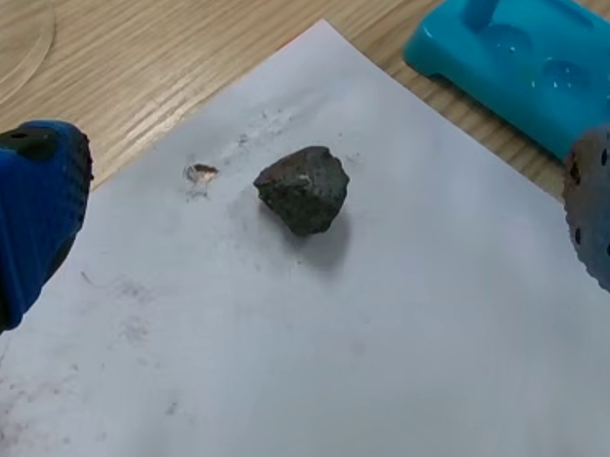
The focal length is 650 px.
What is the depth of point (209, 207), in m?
0.19
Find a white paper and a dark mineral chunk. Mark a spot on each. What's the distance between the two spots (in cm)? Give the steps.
White paper: pixel (416, 369), depth ≈ 16.8 cm
Dark mineral chunk: pixel (303, 188), depth ≈ 17.6 cm
Difference in the image plane ≈ 5.5 cm
Depth difference = 17.6 − 16.8 = 0.8 cm
Straight-line distance = √(difference in the image plane² + depth difference²) = √(5.5² + 0.8²) = 5.6 cm
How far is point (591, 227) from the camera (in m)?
0.11
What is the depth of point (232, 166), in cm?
20.1
